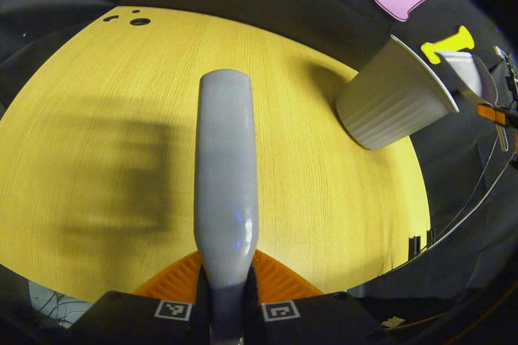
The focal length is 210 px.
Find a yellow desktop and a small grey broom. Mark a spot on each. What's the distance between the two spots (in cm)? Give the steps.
Yellow desktop: pixel (93, 134), depth: about 23.3 cm
Small grey broom: pixel (226, 166), depth: about 11.5 cm
Gap in the image plane: about 18.4 cm
Depth gap = 23.3 - 11.5 = 11.8 cm
Straight-line distance = sqrt(gap in the image plane^2 + depth gap^2) = sqrt(18.4^2 + 11.8^2) = 21.9 cm
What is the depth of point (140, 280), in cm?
17.6
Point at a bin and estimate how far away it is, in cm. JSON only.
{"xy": [393, 99], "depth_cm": 26.7}
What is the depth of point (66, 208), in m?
0.182
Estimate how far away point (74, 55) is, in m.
0.277
